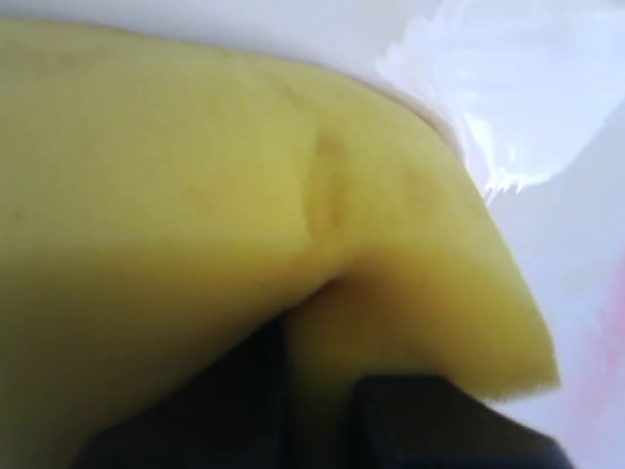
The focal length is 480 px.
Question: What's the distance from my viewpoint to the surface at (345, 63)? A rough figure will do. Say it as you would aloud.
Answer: Ten centimetres.

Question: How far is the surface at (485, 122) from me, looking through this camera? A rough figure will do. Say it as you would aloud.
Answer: Eleven centimetres.

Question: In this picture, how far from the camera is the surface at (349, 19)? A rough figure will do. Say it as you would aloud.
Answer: Nine centimetres.

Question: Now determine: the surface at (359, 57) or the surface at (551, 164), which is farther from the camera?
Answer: The surface at (551, 164).

